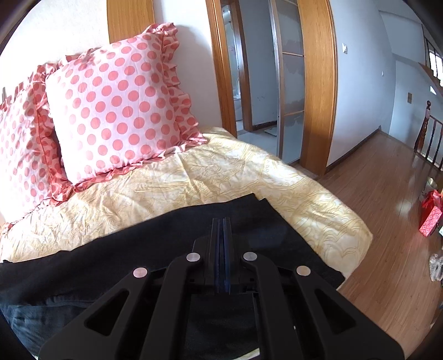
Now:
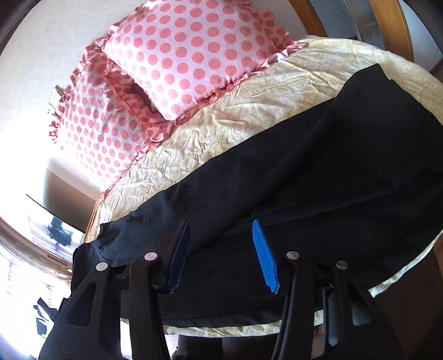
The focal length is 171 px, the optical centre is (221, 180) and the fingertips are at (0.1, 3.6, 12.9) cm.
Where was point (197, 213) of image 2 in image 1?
[67, 290]
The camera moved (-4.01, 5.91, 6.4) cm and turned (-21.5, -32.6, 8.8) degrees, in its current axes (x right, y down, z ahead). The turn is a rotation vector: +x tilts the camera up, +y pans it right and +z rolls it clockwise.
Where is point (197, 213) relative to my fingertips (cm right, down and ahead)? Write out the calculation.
Same point in image 1: (67, 290)
Lens distortion: too large to triangulate
Depth by eye ≈ 18.7 cm
Right of the camera = (x - centre x) × depth / focal length = (197 - 221) × 18.7 / 171 = -2.6 cm
Down from the camera = (y - centre y) × depth / focal length = (213 - 180) × 18.7 / 171 = 3.6 cm
Offset = (right, down, depth) - fingertips = (-2.6, 3.6, 18.7) - (0.1, 3.6, 12.9) = (-2.7, 0.0, 5.8) cm
Would the fingertips close on that exact spot? no
